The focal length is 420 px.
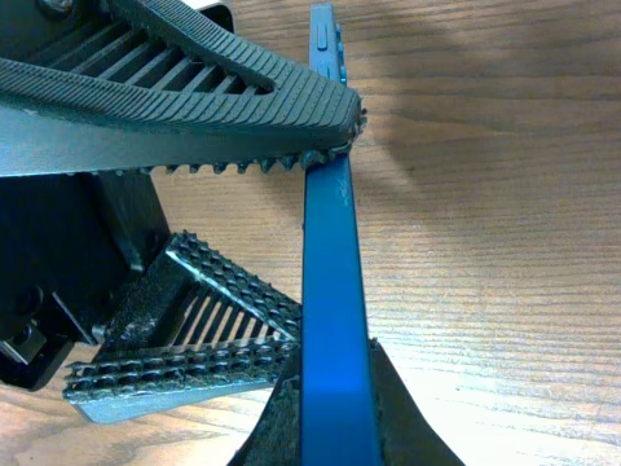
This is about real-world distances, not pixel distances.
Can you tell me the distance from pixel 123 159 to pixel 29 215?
0.052m

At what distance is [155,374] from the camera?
12.4 centimetres

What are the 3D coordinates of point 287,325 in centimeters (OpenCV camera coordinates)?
(-0.7, 3.0, 13.6)

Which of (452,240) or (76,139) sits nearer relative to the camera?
(76,139)

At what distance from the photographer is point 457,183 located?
0.806ft

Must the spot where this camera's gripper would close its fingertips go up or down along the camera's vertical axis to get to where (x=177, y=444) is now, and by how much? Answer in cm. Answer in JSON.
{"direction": "down", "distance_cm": 10.4}

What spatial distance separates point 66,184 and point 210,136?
0.216 feet

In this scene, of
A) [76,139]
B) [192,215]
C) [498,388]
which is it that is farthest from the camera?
[192,215]

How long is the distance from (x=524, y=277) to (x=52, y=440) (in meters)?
0.338

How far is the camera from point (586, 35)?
235 millimetres

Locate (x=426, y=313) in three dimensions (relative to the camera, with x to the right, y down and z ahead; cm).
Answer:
(6.7, 4.7, 24.0)

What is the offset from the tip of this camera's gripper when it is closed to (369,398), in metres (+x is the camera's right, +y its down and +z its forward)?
(0.005, -0.010, -0.034)

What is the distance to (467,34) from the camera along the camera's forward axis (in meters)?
0.257

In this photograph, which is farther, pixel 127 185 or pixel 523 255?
pixel 523 255

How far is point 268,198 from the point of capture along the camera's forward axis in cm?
28.3

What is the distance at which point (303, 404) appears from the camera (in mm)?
61

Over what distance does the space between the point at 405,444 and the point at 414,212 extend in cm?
20.1

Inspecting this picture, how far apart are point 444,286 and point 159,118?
8.14 inches

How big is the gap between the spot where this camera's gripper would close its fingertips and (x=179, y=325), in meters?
0.069

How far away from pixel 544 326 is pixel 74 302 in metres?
0.219

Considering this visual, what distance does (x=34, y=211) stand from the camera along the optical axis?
0.103 meters

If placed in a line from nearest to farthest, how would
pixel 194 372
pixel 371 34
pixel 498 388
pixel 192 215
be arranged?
pixel 194 372
pixel 498 388
pixel 371 34
pixel 192 215

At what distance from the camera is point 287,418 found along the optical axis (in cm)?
6.8

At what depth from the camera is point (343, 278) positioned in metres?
0.074

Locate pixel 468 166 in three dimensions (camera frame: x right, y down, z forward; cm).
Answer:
(9.4, -3.9, 24.5)

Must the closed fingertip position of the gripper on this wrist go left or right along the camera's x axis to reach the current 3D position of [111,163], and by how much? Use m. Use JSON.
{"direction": "left", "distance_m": 0.034}

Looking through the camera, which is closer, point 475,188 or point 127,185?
point 127,185
